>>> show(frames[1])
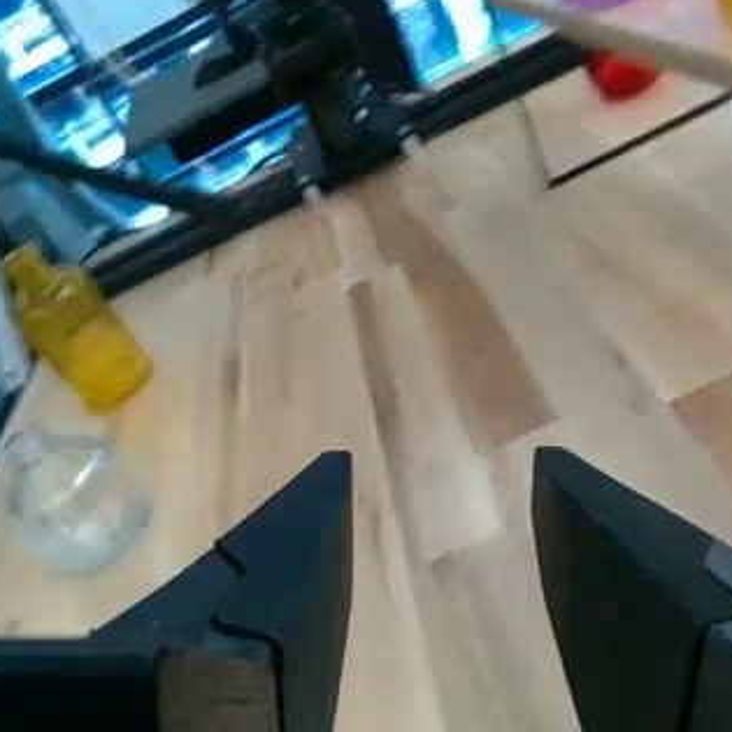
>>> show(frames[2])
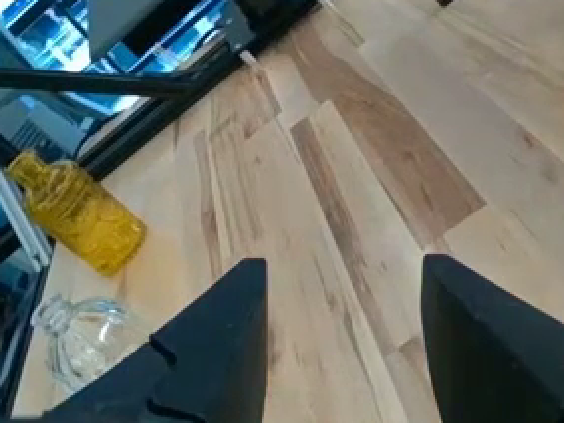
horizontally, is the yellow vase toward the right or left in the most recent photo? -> left
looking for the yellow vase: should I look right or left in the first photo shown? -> left
